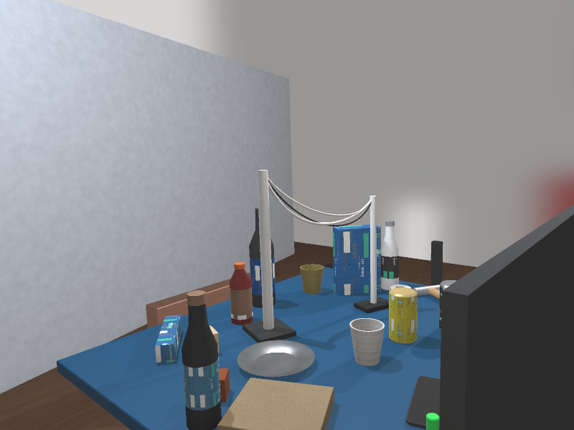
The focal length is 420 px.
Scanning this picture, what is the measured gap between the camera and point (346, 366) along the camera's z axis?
2.967 feet

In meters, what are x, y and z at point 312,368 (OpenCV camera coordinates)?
(0.055, 0.330, 0.900)

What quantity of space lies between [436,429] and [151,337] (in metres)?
0.750

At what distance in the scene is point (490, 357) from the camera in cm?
37.4

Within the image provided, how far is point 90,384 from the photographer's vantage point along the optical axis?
0.865 metres

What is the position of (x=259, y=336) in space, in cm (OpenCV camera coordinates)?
(-6.8, 30.0, 103.7)

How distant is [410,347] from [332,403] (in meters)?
0.308

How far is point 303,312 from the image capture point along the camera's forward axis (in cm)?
123.2

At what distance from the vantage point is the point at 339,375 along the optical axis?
870mm

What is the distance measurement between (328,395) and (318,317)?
0.442m

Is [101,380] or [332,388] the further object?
[101,380]

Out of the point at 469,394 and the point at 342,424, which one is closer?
the point at 469,394

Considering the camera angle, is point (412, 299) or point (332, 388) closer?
point (332, 388)

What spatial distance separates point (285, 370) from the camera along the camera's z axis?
0.889 metres

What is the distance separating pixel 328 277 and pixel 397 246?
0.998 ft

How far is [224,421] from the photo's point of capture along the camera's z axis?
681 millimetres

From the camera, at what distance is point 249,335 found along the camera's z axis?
107.7 centimetres
